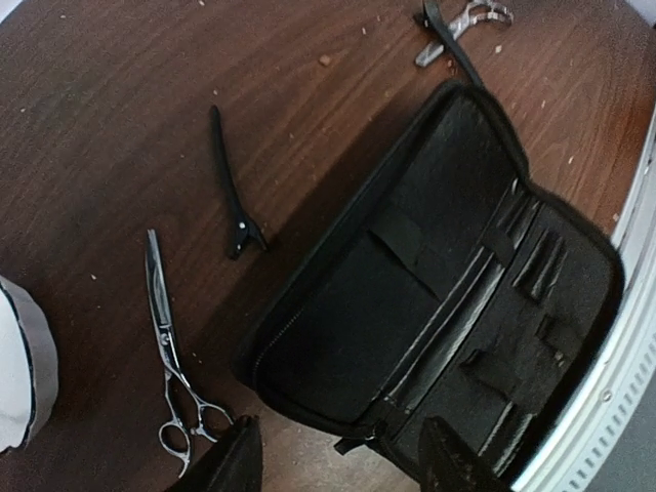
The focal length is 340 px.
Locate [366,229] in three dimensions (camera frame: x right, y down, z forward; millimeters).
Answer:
(15, -13, 168)

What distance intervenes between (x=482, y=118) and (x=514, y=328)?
139mm

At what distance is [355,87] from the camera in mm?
234

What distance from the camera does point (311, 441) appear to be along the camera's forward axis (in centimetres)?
19.9

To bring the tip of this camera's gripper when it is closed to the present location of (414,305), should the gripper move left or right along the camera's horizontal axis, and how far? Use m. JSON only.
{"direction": "right", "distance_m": 0.044}

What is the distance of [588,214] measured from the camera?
9.25 inches

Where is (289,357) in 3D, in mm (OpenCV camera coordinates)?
(-23, 49, 163)

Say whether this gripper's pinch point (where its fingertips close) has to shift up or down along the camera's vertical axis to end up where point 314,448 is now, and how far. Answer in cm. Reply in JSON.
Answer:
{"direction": "down", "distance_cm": 7.1}

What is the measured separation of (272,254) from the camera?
21.4 centimetres

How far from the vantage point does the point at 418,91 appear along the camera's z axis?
0.780 feet

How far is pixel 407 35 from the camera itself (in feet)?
0.806

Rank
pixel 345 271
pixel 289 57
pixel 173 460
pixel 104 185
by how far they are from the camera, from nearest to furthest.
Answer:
1. pixel 345 271
2. pixel 173 460
3. pixel 104 185
4. pixel 289 57

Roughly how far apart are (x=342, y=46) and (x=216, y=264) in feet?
0.629

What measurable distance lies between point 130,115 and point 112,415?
0.224m

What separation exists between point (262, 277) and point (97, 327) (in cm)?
12.7

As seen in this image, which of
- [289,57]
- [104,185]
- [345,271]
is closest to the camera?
[345,271]

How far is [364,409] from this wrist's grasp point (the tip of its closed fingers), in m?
0.110

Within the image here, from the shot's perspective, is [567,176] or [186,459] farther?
[567,176]

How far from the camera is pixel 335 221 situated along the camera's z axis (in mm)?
167

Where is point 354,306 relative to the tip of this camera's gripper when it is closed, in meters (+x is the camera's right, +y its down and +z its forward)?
(0.008, -0.027, 0.082)

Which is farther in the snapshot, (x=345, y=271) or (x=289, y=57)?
(x=289, y=57)

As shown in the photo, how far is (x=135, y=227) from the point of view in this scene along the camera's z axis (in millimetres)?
210

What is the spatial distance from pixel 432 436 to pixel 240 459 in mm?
53

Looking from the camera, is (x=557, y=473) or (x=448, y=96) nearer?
(x=448, y=96)

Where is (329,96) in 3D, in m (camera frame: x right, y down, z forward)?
(-0.005, -0.115, 0.232)

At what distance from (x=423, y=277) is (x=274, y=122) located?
145mm

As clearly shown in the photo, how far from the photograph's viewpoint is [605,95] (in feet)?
0.845
